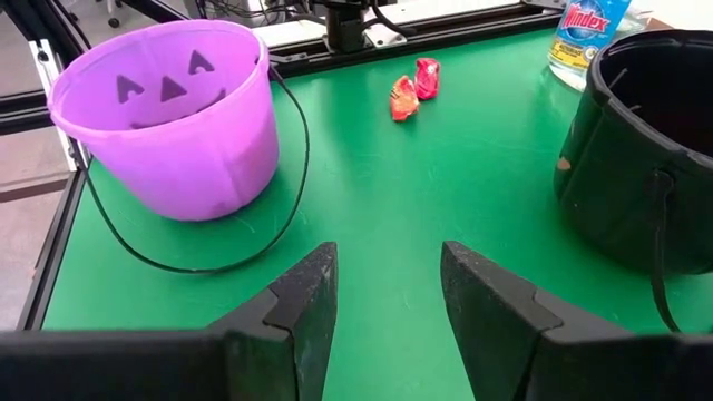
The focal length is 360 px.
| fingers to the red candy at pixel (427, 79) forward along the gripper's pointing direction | 407mm |
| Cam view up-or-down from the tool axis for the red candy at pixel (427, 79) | up |
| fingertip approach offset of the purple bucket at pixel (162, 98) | 302mm |
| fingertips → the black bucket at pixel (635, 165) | 216mm |
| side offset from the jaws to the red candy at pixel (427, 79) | right: 83mm |
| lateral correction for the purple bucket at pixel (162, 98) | left |
